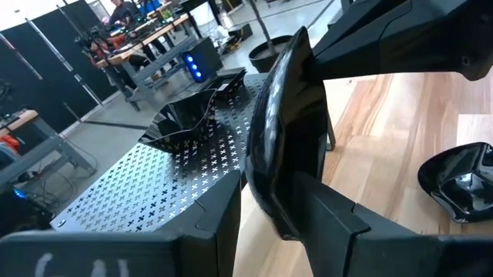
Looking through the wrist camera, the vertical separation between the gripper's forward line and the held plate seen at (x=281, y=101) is 0.04 m up.
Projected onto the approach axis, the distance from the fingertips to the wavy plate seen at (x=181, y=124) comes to 0.23 m.
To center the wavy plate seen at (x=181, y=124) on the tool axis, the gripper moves 0.10 m to the left and 0.04 m down.
